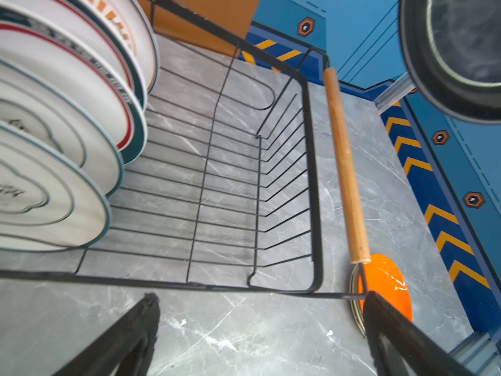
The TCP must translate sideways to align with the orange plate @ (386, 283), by 257 mm right.
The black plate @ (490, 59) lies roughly 202 mm from the fingertips.
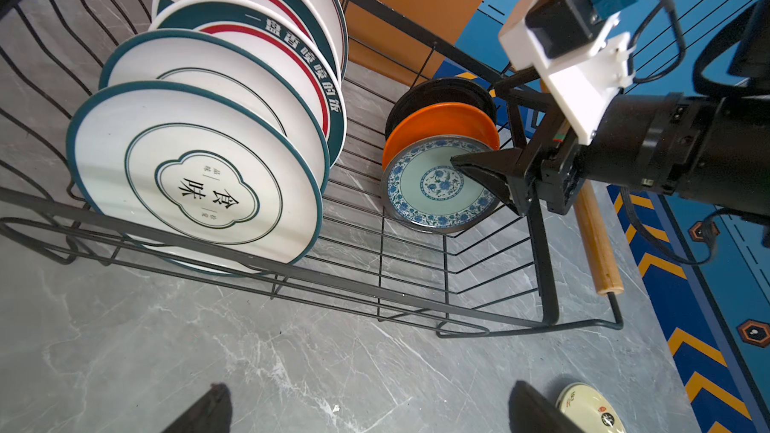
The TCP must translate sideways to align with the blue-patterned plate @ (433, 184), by 85 mm right.
